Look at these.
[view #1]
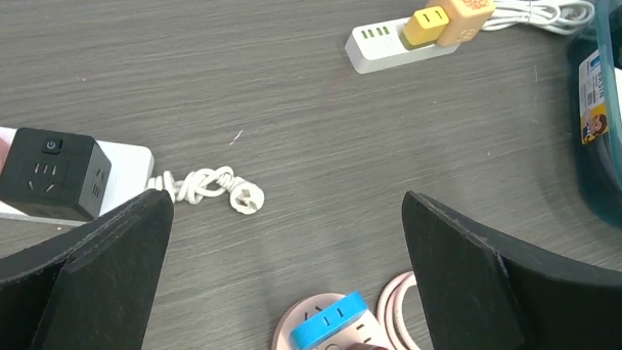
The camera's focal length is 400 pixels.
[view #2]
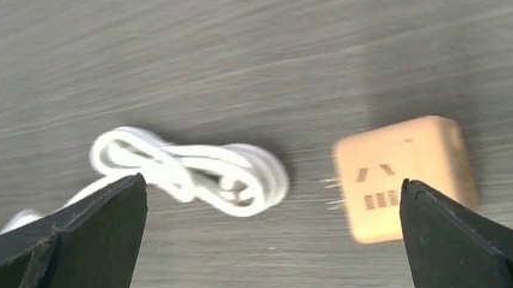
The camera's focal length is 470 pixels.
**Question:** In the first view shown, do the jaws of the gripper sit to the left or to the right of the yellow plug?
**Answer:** left

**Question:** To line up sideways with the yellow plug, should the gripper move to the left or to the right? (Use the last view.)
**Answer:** right

